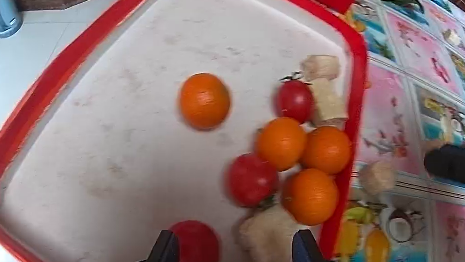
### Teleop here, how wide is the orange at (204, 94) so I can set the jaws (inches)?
1.3 inches

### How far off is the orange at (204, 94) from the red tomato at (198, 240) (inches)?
3.3 inches

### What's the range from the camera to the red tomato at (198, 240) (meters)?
0.141 meters

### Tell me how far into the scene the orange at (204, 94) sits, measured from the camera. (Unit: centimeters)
16.6 centimeters

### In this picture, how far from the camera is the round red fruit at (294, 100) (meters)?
0.195 meters

